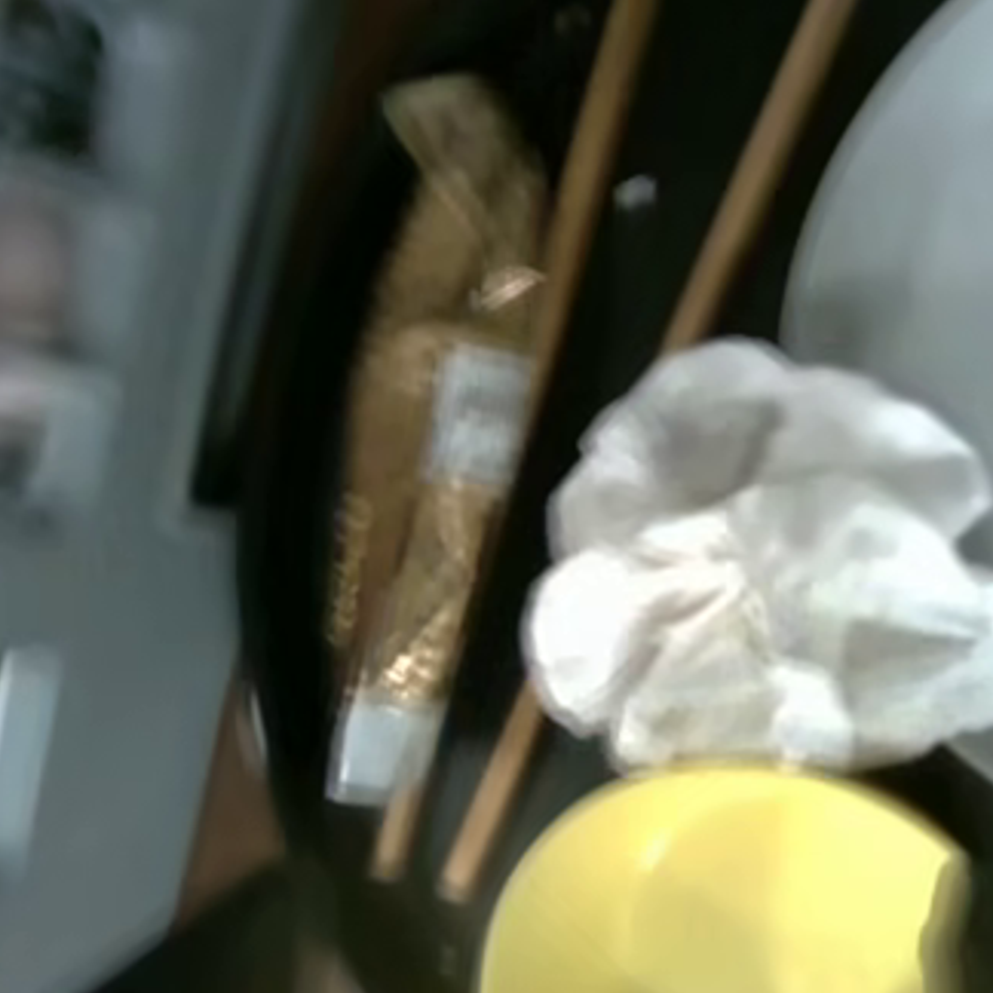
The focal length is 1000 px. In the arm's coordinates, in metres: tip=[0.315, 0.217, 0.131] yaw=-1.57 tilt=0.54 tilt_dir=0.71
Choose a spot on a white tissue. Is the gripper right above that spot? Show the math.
White tissue: at (767, 620)
Where the gripper would land: (801, 726)
Offset right in the picture ≈ -0.006 m
Offset up in the picture ≈ 0.019 m
Picture right, in the arm's axes = (cos(yaw), sin(yaw)) = (cos(-1.57), sin(-1.57)) = (0.001, -1.000)
Picture up, in the arm's axes = (-sin(yaw), cos(yaw)) = (1.000, 0.001)
Move = offset right × picture right + offset up × picture up = -0.006 × (0.001, -1.000) + 0.019 × (1.000, 0.001) = (0.019, 0.006) m
Goal = tip + move = (0.315, 0.217) + (0.019, 0.006) = (0.334, 0.223) m
Length of the move = √(0.019² + 0.006²) = 0.01992 m
Lined up (within 0.02 m)? 0.01992 < 0.02, so yes
